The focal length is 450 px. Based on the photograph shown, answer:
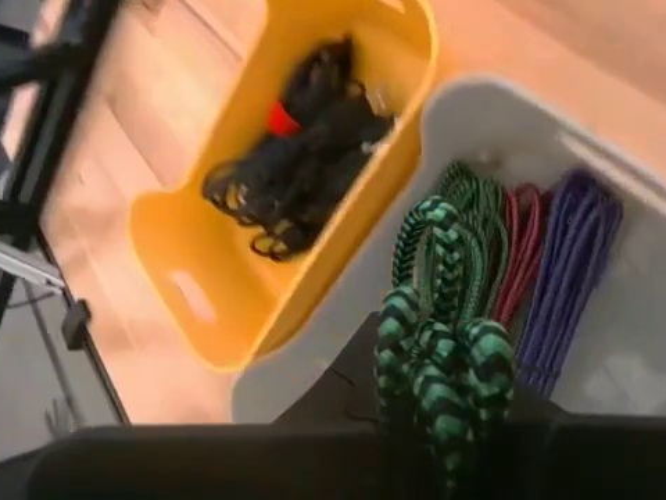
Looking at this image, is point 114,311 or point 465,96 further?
point 114,311

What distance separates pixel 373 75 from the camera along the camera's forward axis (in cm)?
26.1

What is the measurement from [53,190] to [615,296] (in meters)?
0.589

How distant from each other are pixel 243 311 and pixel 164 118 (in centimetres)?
22.1

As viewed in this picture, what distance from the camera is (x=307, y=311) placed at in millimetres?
220

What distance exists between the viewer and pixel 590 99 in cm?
19.8

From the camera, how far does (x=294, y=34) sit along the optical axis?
0.263 metres

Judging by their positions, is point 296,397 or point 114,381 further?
point 114,381

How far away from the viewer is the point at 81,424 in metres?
2.152

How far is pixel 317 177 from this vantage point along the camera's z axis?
0.823 ft

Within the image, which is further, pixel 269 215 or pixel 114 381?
pixel 114 381

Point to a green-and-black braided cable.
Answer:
[441, 353]

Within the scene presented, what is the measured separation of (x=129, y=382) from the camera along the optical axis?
43.0 cm

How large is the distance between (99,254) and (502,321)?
42.4 centimetres

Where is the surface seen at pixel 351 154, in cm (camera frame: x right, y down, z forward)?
(1.1, -5.2, 24.5)

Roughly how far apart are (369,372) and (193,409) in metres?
0.336

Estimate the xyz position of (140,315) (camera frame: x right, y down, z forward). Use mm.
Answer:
(-176, 61, 422)

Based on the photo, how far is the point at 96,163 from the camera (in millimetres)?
484

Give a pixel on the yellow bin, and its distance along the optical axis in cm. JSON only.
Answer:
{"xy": [192, 278], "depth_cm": 28.6}
